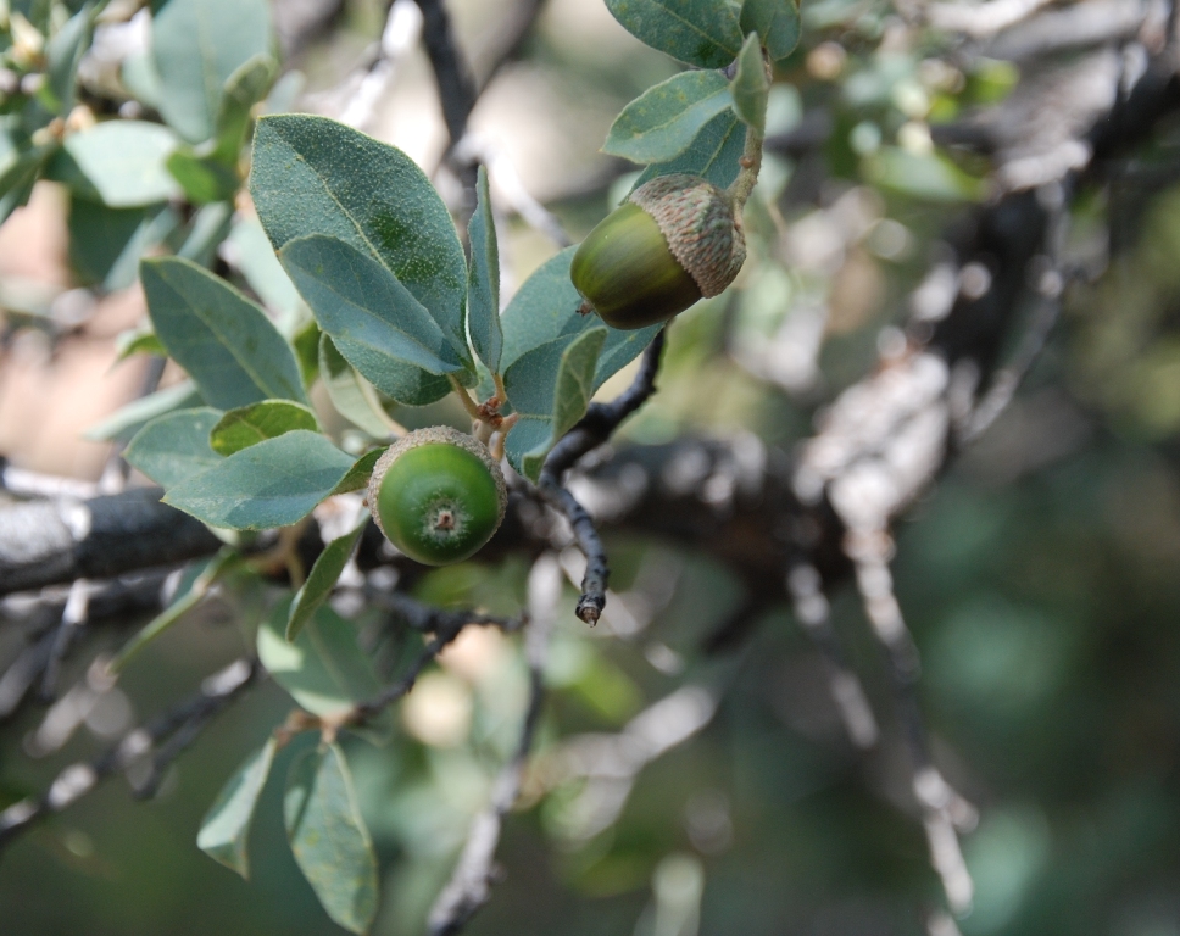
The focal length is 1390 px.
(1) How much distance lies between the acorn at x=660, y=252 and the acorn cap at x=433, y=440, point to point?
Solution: 3.1 cm.
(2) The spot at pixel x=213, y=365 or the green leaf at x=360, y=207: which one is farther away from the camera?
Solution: The spot at pixel x=213, y=365.
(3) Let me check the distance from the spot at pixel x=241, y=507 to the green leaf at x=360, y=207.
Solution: 3.4 cm.
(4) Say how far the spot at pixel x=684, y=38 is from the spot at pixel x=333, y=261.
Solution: 4.6 cm.
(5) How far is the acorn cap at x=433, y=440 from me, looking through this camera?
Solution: 14.7 cm.
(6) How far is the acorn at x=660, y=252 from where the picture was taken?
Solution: 14.1 cm.
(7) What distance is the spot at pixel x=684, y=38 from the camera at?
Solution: 15.3 cm.
